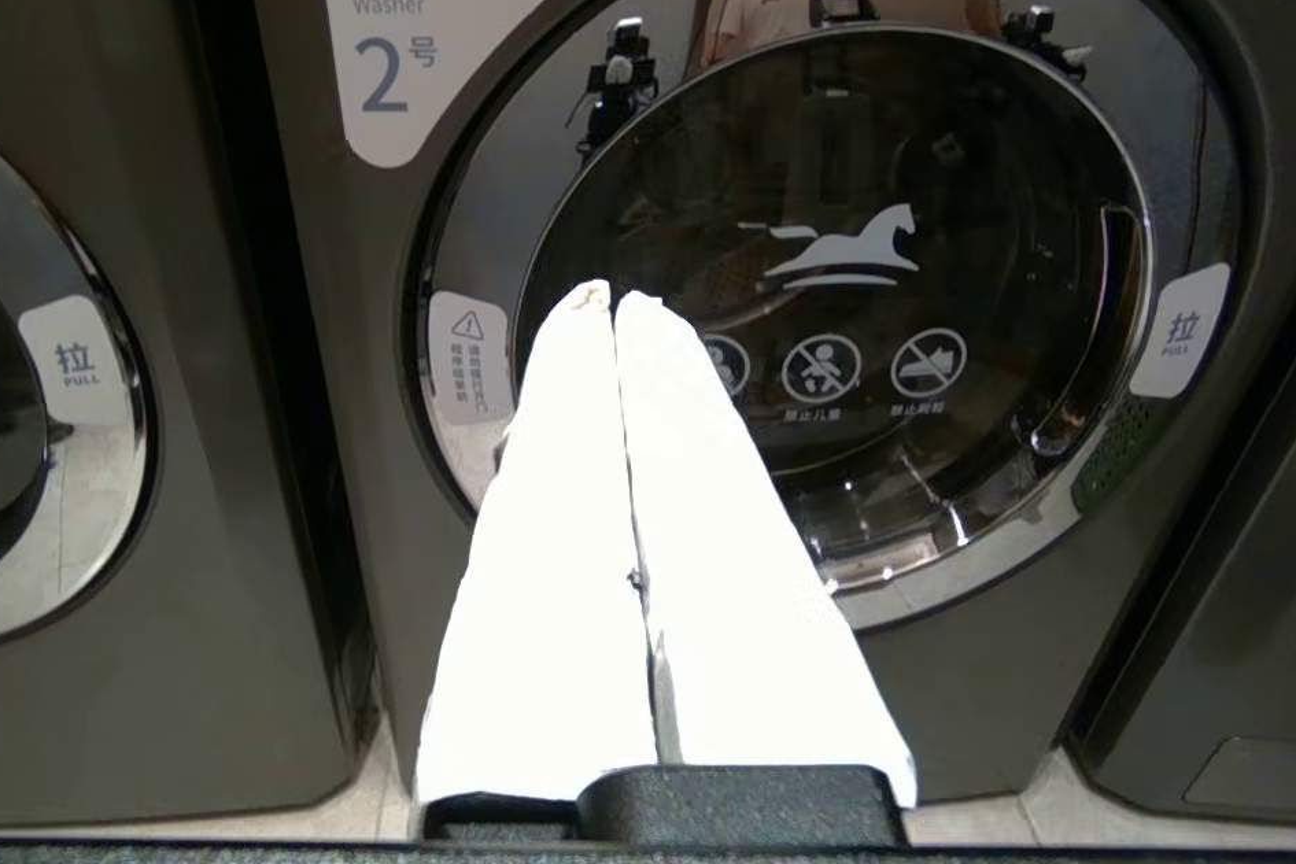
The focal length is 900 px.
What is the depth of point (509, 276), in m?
0.559
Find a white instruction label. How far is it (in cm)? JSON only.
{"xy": [1191, 303], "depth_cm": 57.9}
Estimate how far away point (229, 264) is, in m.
0.595
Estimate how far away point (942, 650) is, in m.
0.766
